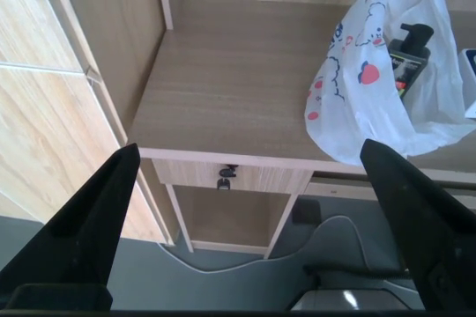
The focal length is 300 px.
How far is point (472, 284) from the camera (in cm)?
7.3
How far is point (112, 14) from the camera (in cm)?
44.5
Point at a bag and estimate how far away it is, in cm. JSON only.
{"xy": [356, 111], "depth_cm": 40.0}
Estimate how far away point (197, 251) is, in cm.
110.5
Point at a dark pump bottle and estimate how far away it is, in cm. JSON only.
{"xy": [409, 52], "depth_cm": 45.9}
